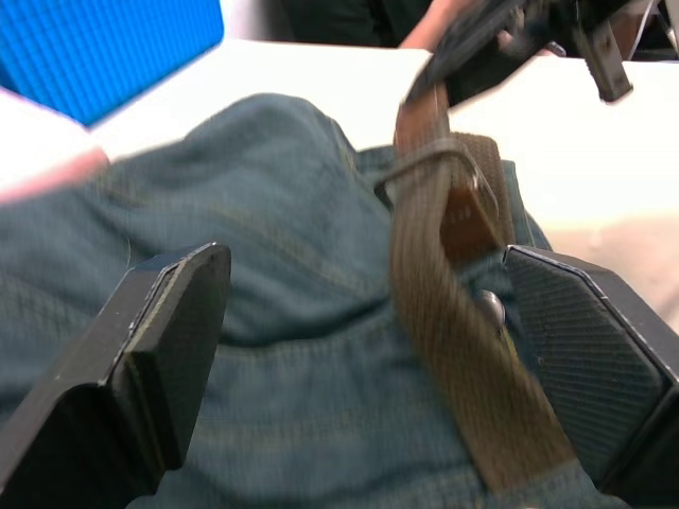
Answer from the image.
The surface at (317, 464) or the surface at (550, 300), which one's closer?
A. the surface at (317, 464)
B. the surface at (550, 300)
B.
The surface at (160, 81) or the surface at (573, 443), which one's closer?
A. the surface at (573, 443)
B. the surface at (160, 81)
A.
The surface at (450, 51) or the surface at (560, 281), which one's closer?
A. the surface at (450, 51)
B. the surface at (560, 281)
B.
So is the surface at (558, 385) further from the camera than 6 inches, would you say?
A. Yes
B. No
B.
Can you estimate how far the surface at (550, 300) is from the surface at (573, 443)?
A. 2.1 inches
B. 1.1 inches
B.
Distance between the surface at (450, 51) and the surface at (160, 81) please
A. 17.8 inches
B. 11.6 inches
A.
